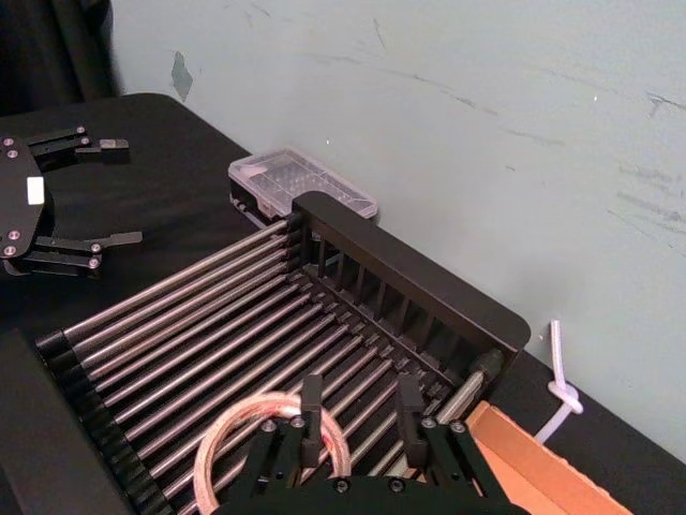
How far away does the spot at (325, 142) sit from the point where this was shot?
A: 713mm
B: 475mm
B: 475mm
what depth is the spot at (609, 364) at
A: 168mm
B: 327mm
B: 327mm
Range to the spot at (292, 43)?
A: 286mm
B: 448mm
B: 448mm
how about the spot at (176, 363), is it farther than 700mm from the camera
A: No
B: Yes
A: No
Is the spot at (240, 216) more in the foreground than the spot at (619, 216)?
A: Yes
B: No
B: No
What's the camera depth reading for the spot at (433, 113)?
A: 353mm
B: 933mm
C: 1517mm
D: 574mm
A: 353mm
